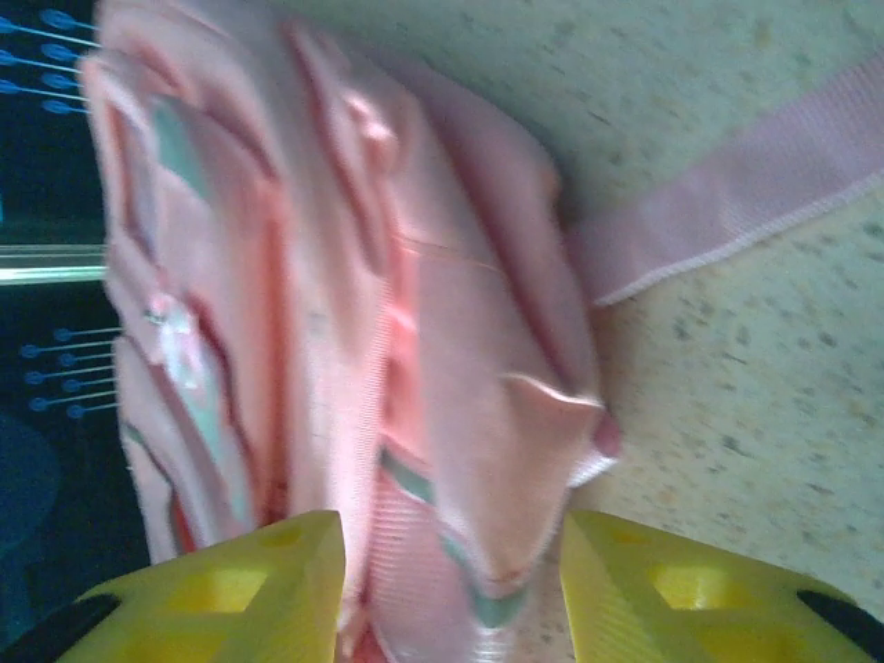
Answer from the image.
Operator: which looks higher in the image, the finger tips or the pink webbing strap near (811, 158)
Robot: the pink webbing strap near (811, 158)
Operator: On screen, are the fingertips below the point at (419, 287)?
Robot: yes
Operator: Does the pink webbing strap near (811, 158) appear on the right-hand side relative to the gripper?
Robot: yes
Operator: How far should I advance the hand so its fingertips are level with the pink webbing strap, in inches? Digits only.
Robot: 2.2
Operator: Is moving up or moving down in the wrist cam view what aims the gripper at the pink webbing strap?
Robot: up
